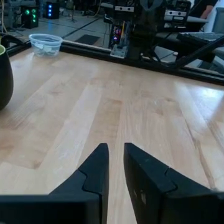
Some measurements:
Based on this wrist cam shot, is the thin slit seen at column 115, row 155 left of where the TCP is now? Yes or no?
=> no
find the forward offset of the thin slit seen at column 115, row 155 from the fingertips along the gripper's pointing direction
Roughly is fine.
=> Something like 17 cm.
